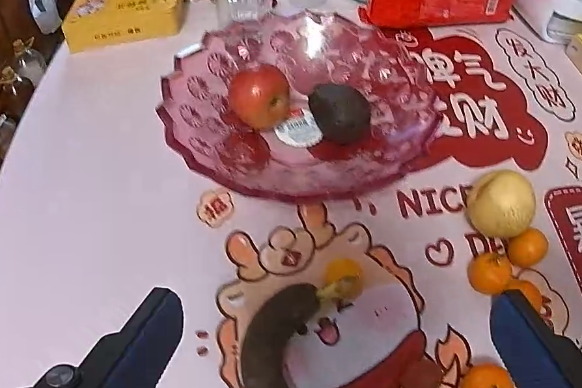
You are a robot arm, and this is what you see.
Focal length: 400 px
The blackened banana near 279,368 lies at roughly 10.6 in from the camera.
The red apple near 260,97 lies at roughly 15.1 in from the camera.
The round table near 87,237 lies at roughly 13.0 in from the camera.
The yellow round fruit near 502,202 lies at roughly 12.9 in from the camera.
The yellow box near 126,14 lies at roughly 18.6 in from the camera.
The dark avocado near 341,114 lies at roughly 15.1 in from the camera.
